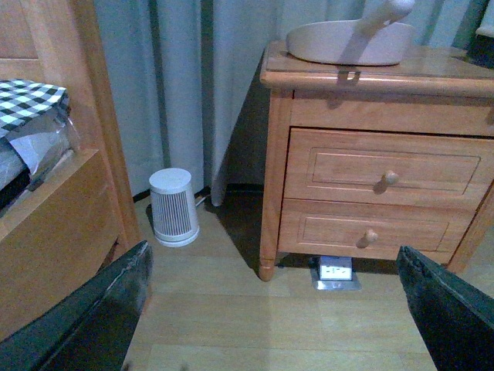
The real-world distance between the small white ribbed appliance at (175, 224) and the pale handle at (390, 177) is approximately 558 mm.
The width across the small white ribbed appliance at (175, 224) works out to 118 mm.
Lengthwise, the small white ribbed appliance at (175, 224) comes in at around 225 mm.
